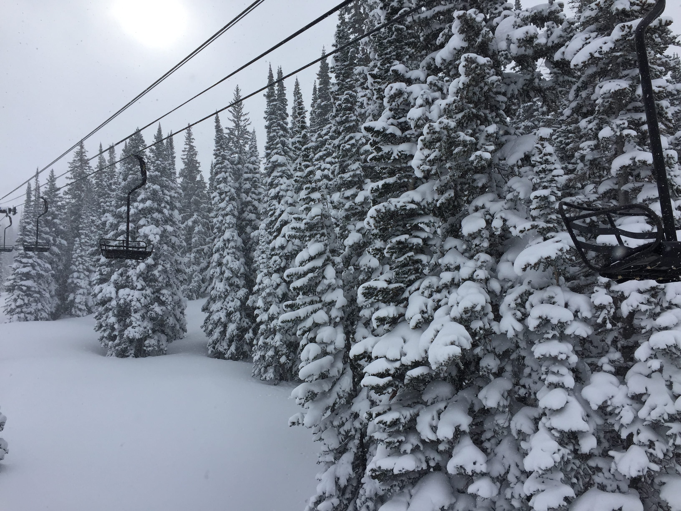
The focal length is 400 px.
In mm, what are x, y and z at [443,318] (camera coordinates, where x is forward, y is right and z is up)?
(9984, 2552, -1560)

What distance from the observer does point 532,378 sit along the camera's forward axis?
969cm

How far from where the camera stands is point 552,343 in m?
8.96

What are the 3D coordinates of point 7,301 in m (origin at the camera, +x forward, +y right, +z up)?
(49.22, -40.89, -5.62)

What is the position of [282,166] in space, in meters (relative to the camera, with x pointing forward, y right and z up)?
(30.78, -4.44, 6.86)

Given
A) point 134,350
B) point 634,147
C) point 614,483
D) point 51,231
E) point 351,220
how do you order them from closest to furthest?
point 614,483, point 634,147, point 351,220, point 134,350, point 51,231

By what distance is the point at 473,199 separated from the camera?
11219 mm

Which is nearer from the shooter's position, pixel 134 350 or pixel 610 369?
pixel 610 369

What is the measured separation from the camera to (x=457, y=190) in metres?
11.1

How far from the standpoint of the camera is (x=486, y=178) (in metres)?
10.9

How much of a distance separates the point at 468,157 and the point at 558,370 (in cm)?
545

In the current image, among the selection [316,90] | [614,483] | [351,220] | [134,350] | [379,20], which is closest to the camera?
[614,483]

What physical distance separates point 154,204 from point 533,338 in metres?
34.8

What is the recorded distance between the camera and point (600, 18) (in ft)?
37.4

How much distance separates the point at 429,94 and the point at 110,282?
33562 mm

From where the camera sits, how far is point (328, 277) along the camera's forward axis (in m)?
15.3

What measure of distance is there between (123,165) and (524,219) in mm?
38763

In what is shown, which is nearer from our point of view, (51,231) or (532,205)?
(532,205)

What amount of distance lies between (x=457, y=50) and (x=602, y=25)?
452cm

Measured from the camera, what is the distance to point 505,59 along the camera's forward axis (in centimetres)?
1046

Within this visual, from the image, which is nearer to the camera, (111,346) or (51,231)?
(111,346)

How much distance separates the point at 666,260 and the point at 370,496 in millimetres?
11432

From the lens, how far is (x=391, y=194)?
13.8m
